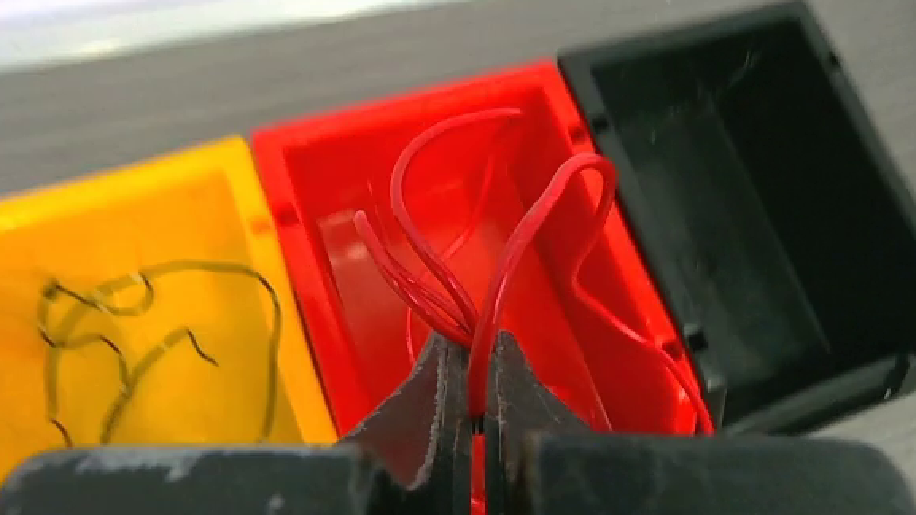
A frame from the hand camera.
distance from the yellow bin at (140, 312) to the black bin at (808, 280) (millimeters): 311
